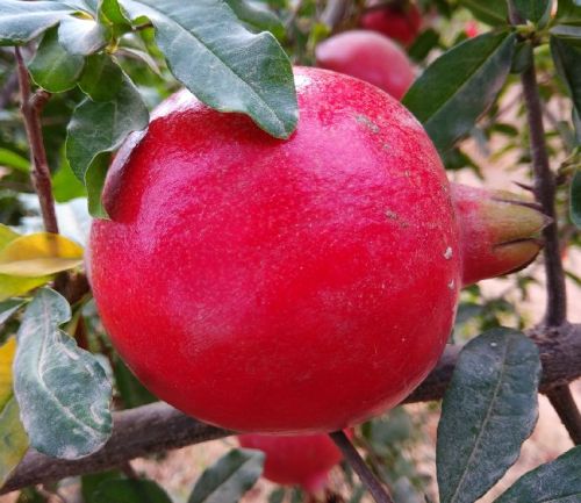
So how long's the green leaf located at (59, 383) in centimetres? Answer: 3.9 cm.
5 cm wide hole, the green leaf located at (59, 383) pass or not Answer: Yes.
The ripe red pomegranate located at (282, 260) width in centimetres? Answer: 8.3 cm.
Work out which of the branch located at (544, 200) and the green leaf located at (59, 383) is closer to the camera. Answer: The green leaf.
